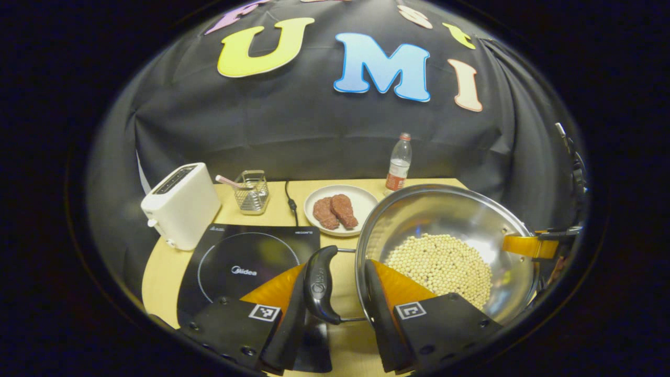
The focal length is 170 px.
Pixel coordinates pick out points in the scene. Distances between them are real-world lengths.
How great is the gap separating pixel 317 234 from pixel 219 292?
0.246 meters

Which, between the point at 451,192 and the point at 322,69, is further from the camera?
the point at 322,69

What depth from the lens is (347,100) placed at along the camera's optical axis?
46.2 cm

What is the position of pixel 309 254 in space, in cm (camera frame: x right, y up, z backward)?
(-4.8, -13.6, -28.9)

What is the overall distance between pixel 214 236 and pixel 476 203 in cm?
52.6

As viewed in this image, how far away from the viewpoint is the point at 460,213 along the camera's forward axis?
8.72 inches

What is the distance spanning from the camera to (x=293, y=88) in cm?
41.8

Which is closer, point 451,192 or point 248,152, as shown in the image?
point 451,192

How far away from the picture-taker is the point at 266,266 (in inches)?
9.88

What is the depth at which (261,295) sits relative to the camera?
0.265 ft

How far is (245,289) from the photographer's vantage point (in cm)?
20.1

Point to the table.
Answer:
(157, 267)

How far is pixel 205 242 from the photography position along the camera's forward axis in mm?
270

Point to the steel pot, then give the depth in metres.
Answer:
(445, 246), 0.206 metres

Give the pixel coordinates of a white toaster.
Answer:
[180,204]

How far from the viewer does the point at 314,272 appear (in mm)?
111

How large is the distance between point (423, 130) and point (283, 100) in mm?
509

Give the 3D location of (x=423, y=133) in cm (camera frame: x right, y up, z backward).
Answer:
(34.0, 24.7, -54.4)

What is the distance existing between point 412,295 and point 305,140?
21.62 inches

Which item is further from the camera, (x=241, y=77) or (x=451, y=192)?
(x=241, y=77)

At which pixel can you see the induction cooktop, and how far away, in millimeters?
(246, 262), 252 millimeters
